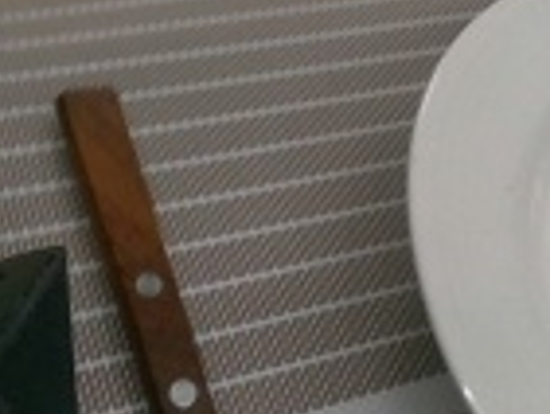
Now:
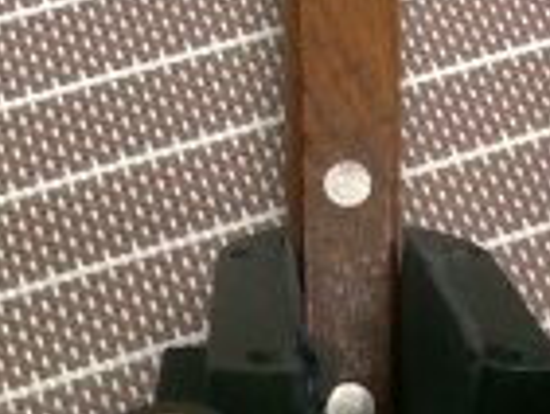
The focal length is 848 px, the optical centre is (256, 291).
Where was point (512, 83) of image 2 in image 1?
[216, 258]
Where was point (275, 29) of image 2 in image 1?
[85, 220]
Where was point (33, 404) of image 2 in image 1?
out of view
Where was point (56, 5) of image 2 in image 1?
out of view
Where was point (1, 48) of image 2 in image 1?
out of view
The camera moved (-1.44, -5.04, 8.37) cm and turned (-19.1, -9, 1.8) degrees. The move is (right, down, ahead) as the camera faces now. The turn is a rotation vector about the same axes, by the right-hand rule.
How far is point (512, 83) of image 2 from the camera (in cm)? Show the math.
Same point in image 1: (216, 258)
Lens distortion: small
With the camera's turn undone = (216, 258) rotated by (19.1, 9, -1.8) degrees = (347, -42)
Shift in x = 347 - 512 = -165 px
Pixels from centre = 347 - 256 = 91 px
Depth = (focal length × move right - pixels from centre × move ahead) / shift = (848 × (-1.44) - 91 × 8.37) / (-165) = (-1221.12 - 761.67) / (-165) = -1982.79 / (-165) = 12.0 cm
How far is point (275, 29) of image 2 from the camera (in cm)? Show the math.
Same point in image 1: (85, 220)
Lens distortion: small
With the camera's turn undone = (85, 220) rotated by (19.1, 9, -1.8) degrees = (206, -76)
Shift in y = -76 - 29 = -105 px
Pixels from centre = -76 - 291 = -367 px
Depth = (focal length × move down - pixels from centre × move ahead) / shift = (848 × (-5.04) - (-367) × 8.37) / (-105) = (-4273.92 - (-3071.79)) / (-105) = -1202.13 / (-105) = 11.4 cm
